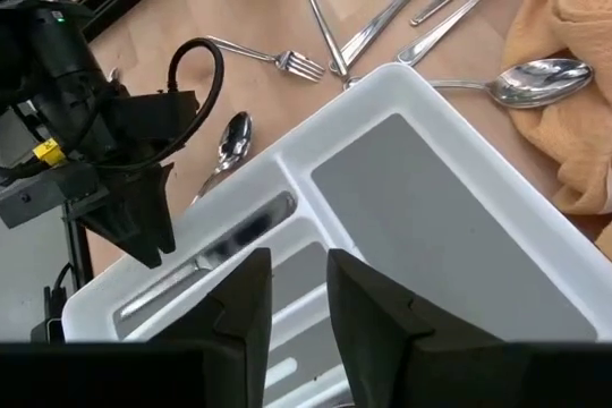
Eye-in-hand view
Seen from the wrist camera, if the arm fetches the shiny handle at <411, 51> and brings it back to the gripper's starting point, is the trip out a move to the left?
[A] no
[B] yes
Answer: [A]
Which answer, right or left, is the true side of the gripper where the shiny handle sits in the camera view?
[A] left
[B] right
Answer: [B]
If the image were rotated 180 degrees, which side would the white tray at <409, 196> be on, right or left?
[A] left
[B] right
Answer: [A]
